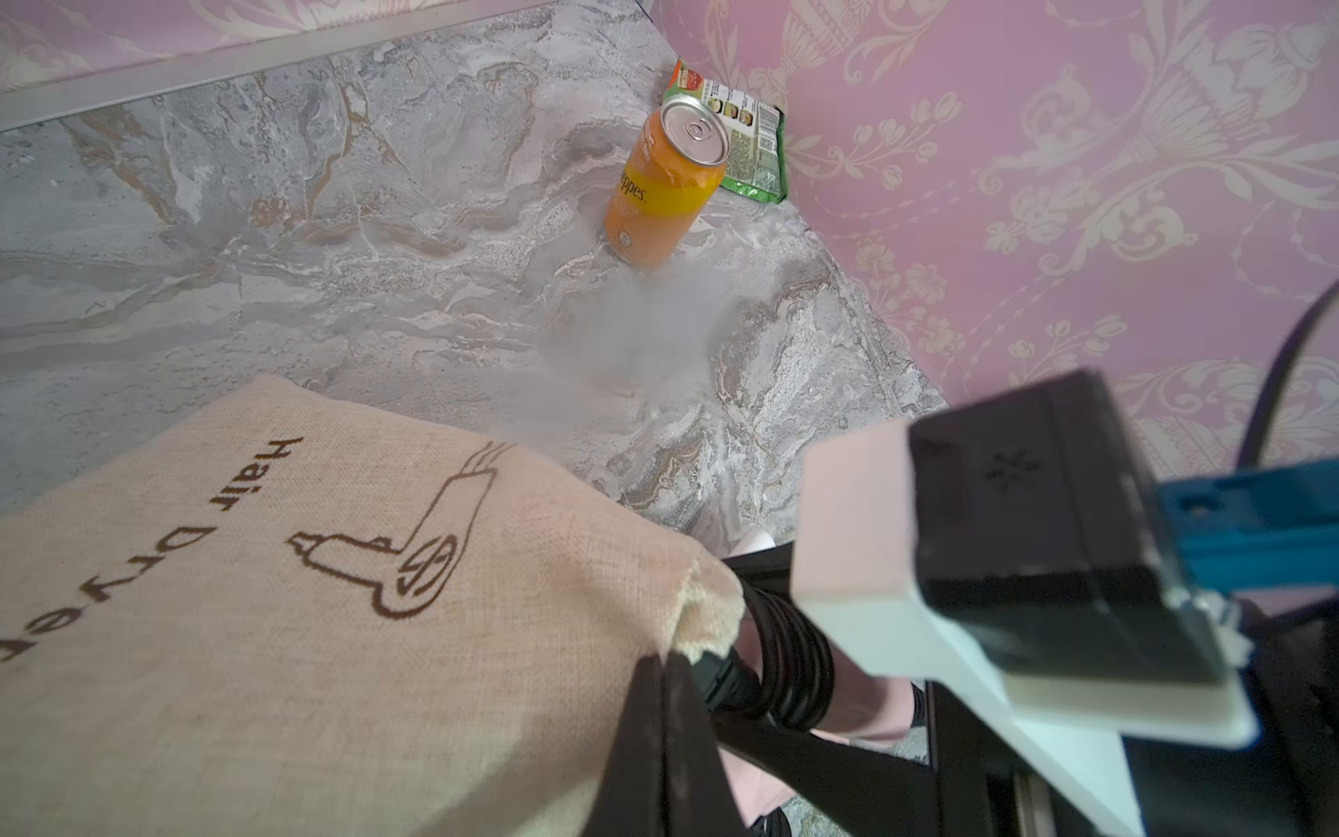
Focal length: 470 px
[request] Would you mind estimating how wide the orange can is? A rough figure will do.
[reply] 6 centimetres
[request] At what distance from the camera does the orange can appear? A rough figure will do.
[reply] 31 centimetres
